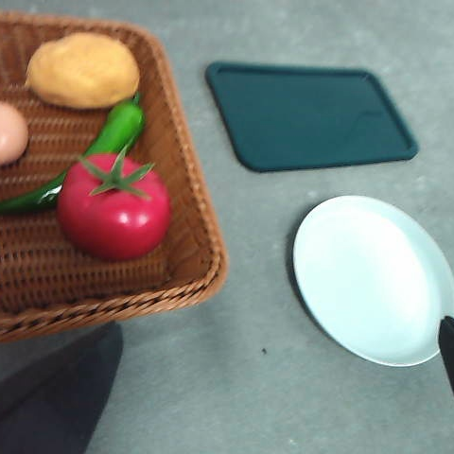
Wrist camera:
* **offset from gripper axis to the orange-yellow fruit (centimeters; positive means left and down):** (17, -7)
* **offset from gripper axis to the green pepper (centimeters; use signs: + is left and down):** (15, -2)
* **jaw tip to the wicker basket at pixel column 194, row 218 distance (centimeters):** 24
* **left or right from the fingertips to the tomato:** left
